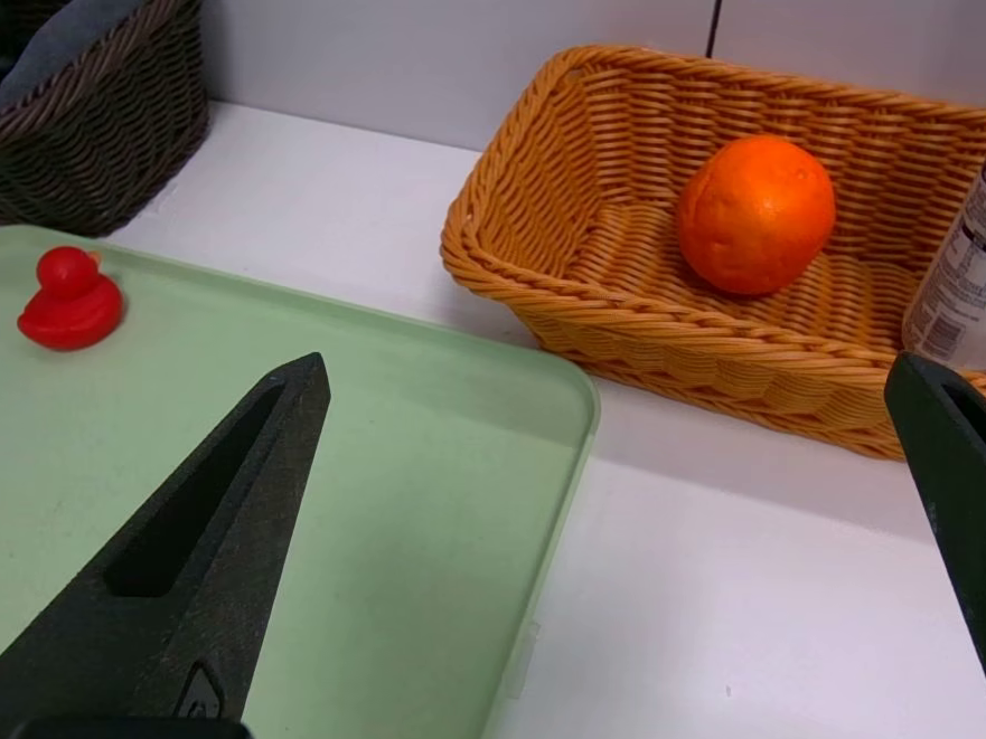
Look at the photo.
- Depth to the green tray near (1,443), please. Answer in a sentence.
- The z-distance from the camera to the green tray near (1,443) is 0.342 m.
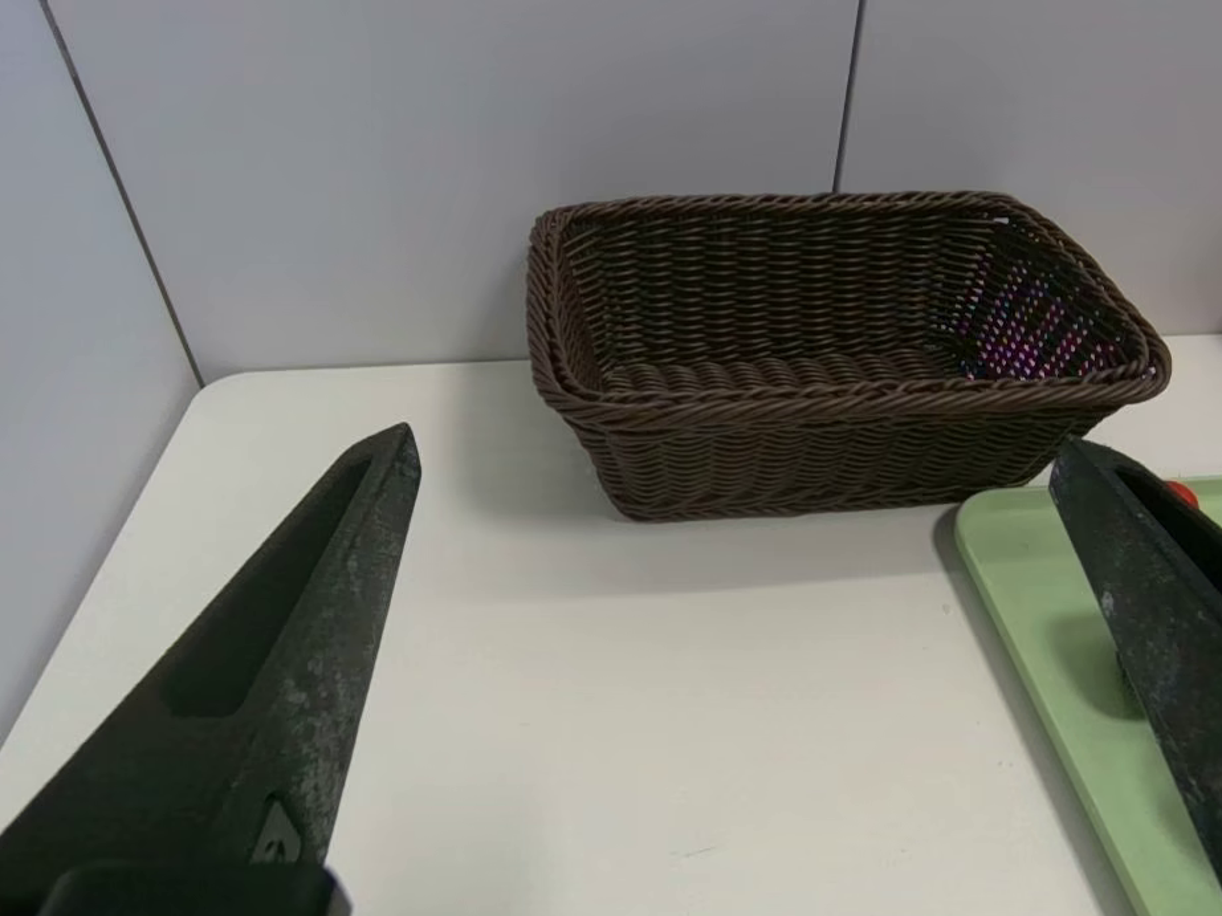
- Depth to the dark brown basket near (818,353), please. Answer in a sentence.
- The z-distance from the camera to the dark brown basket near (818,353) is 0.549 m.
